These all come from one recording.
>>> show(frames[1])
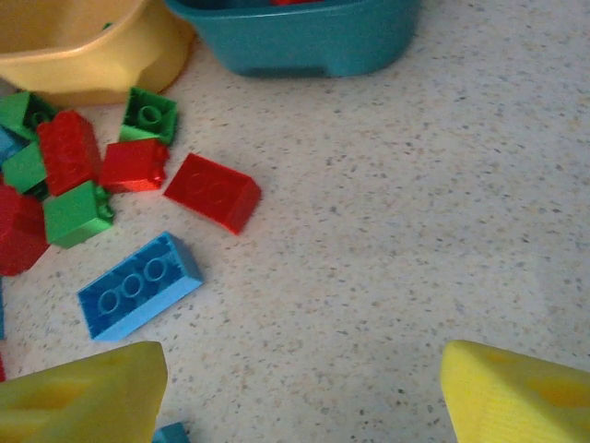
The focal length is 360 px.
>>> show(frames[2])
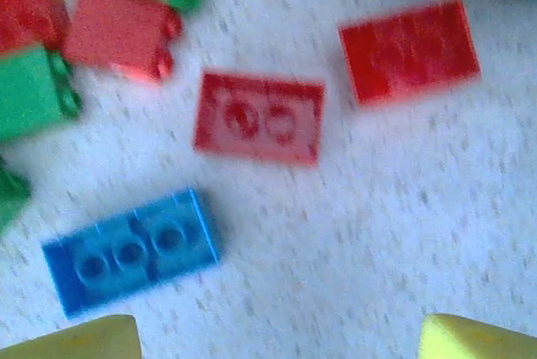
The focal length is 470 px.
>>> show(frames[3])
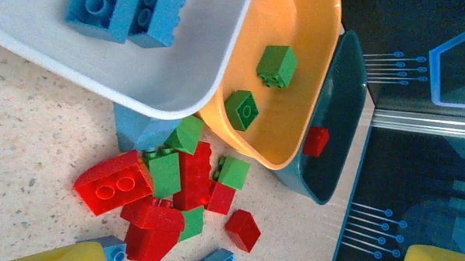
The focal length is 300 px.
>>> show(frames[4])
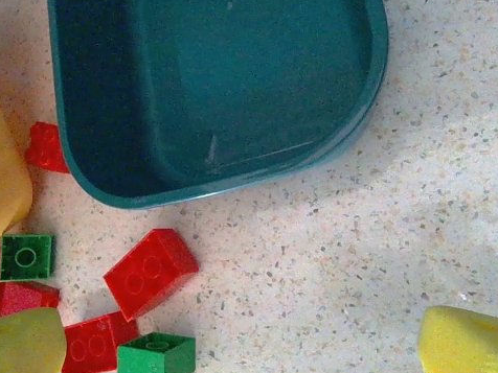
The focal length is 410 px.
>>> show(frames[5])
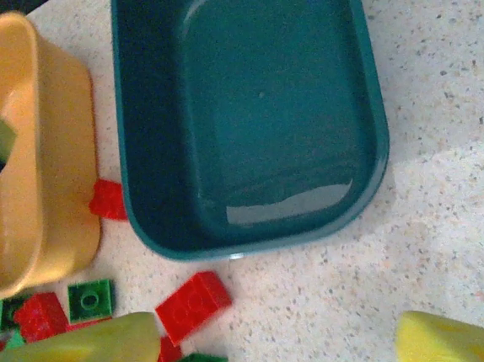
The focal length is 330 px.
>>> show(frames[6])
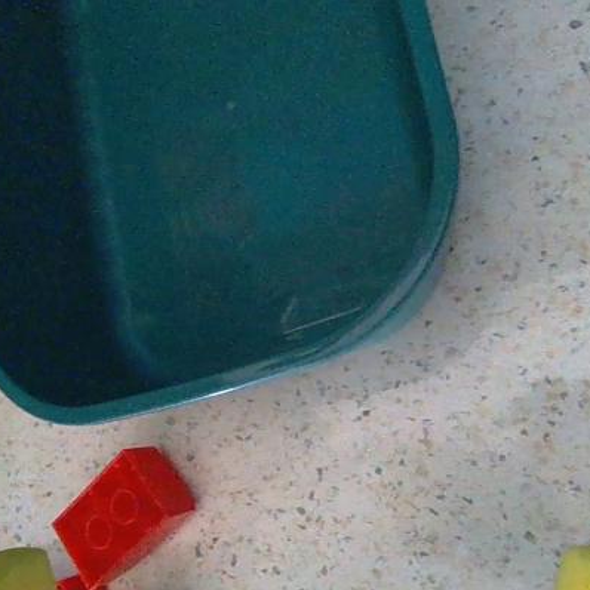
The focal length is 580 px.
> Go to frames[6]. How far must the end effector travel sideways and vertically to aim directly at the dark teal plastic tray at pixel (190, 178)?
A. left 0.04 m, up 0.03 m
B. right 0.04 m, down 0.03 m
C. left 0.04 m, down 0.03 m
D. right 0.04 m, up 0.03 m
A. left 0.04 m, up 0.03 m
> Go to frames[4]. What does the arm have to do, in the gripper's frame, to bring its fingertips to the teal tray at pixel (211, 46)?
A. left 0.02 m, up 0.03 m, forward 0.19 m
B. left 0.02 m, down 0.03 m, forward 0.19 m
A. left 0.02 m, up 0.03 m, forward 0.19 m
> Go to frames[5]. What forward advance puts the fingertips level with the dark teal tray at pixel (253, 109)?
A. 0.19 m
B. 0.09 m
A. 0.19 m
